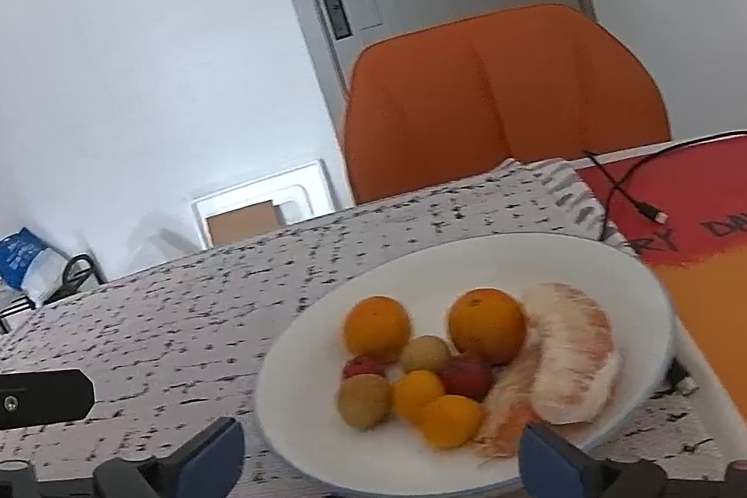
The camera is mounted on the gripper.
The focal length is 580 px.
How far into the scene is the white plate, counting from the camera (mm)? Just the number.
255
Grasp planning: width of the small orange fruit at (487, 327) (mm)? Just the number.
41
